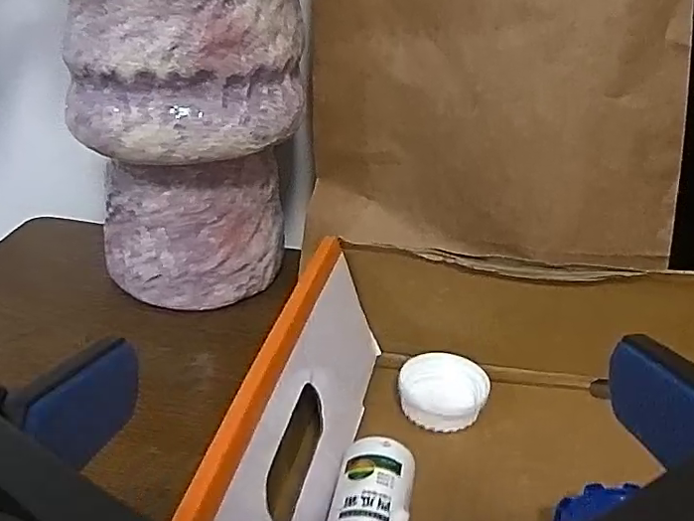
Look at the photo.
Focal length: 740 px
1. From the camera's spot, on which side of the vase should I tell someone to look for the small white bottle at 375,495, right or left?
right
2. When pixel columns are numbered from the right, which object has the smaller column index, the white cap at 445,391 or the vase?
the white cap
